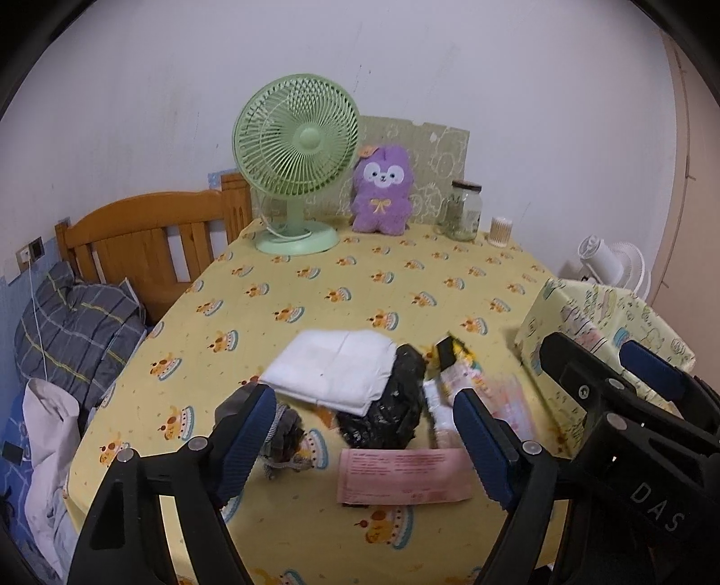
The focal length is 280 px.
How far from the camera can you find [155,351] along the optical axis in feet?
0.833

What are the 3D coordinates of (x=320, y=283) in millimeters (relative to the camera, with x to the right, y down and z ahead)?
(-63, -46, 401)

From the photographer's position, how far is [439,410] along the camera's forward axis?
0.201 meters

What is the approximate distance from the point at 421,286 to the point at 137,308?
85.4cm

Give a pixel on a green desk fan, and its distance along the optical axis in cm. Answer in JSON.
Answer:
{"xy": [295, 152], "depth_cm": 34.9}

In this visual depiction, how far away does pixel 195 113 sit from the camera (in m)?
0.485

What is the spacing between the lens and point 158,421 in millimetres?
184

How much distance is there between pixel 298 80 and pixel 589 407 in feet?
1.547

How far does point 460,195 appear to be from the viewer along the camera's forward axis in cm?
55.9

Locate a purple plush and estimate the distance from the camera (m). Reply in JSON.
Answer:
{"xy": [383, 191], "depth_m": 0.559}

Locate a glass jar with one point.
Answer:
(463, 211)

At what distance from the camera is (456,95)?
19.76 inches

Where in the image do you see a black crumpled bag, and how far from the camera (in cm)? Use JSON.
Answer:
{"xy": [389, 412], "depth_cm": 18.6}

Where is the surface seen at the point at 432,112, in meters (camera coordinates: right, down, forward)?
(0.171, -0.499, 0.534)

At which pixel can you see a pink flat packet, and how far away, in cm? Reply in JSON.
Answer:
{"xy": [402, 474], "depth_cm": 16.0}

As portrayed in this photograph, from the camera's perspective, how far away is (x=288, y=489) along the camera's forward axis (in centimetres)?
15.9

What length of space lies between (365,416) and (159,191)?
0.842m

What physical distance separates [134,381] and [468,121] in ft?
2.715

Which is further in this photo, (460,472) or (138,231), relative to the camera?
(138,231)

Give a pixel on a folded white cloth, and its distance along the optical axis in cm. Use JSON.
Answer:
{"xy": [333, 371], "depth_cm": 19.3}

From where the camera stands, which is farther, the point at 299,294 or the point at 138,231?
the point at 138,231

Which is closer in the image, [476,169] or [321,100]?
[321,100]

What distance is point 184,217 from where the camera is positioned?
62.1cm
